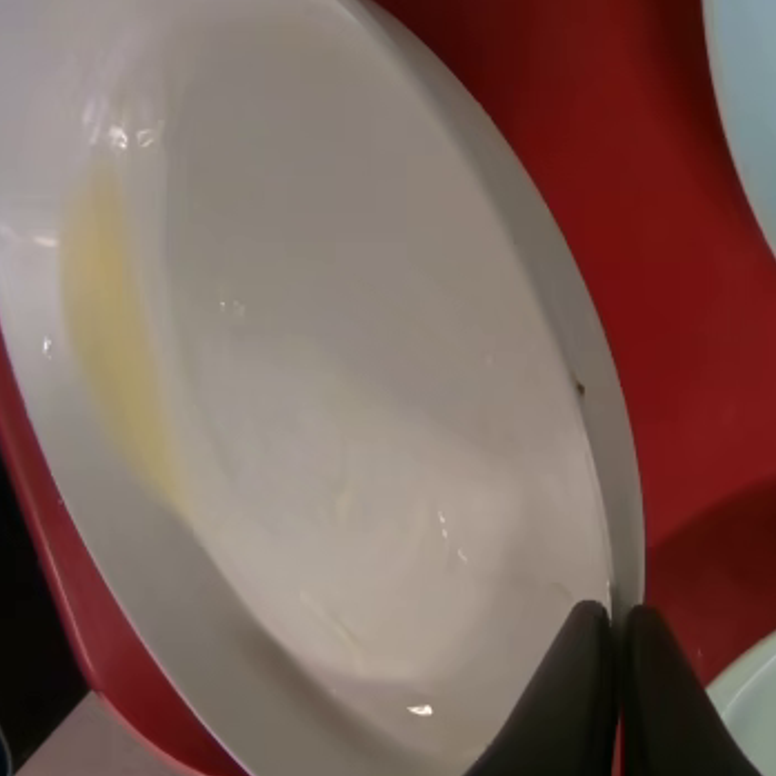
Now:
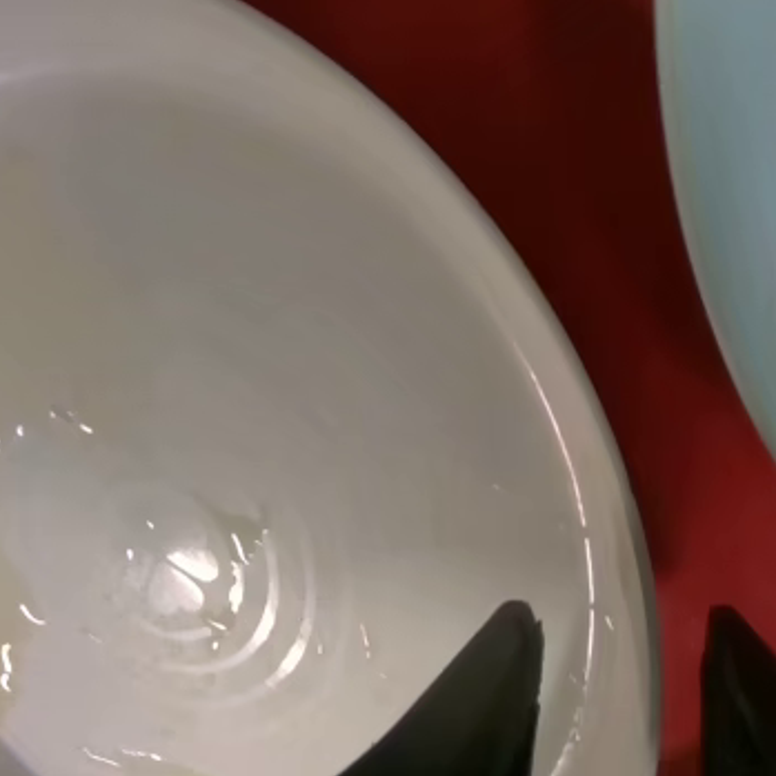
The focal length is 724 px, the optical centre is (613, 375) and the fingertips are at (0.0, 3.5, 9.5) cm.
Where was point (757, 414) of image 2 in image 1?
[774, 249]
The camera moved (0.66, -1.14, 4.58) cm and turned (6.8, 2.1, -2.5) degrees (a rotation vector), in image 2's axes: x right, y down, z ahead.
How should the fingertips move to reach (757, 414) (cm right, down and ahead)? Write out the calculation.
In image 1: (774, 249)
Lens distortion: small
Without the rotation = (774, 249) rotated by (-6.8, -2.1, 2.5) degrees = (748, 343)
Parallax in y = 343 − 414 = -71 px
Pixels from centre = 343 − 375 = -32 px
Depth = (focal length × move down − pixels from centre × move ahead) ÷ parallax = (724 × (-1.14) − (-32) × 4.58) ÷ (-71) = (-825.36 − (-146.56)) ÷ (-71) = -678.8 ÷ (-71) = 9.6 cm
Right of the camera = (x − centre x) × depth ÷ focal length = (757 − 613) × 9.6 ÷ 724 = 1.9 cm
Down from the camera = (y − centre y) × depth ÷ focal length = (414 − 375) × 9.6 ÷ 724 = 0.5 cm
Offset = (right, down, depth) − fingertips = (1.9, 0.5, 9.6) − (0.0, 3.5, 9.5) = (1.9, -3.0, 0.1) cm
If I closed now, would that point be between the fingertips? no
